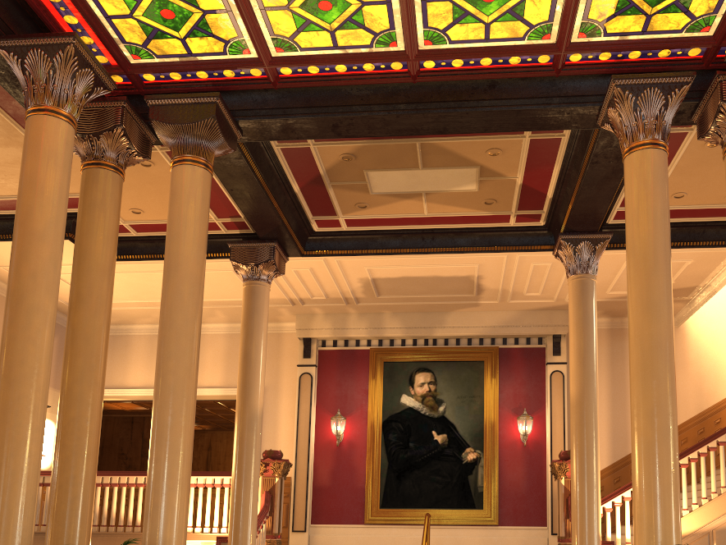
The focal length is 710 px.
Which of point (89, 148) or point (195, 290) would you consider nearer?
point (195, 290)

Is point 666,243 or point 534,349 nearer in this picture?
point 666,243

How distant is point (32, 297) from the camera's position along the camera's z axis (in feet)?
17.9

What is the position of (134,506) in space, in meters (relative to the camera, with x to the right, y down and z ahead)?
(-5.30, 5.42, 16.24)

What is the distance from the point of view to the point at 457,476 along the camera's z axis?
13.1m

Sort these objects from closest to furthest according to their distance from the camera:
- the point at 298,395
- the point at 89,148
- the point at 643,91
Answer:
the point at 643,91, the point at 89,148, the point at 298,395

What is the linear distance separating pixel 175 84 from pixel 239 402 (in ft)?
12.9

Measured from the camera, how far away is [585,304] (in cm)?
890

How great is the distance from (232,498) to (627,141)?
19.7ft

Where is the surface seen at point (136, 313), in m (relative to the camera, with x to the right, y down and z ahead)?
(-4.45, 0.83, 14.44)

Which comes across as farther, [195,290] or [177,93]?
[177,93]

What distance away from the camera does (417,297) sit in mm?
13048

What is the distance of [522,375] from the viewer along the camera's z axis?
1358 cm

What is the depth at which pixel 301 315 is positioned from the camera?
14213mm

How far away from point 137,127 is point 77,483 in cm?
323

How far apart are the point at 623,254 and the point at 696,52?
4922 millimetres

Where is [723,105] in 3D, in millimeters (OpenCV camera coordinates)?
(2900, -1333, 6001)

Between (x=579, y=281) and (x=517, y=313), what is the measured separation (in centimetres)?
465

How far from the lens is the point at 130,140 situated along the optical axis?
681 centimetres

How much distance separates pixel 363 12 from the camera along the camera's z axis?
19.9 ft

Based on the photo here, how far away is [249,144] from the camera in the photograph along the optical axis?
25.3 feet

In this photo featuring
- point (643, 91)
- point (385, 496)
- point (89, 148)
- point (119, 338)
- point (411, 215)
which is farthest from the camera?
point (119, 338)

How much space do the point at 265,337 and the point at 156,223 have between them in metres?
2.14
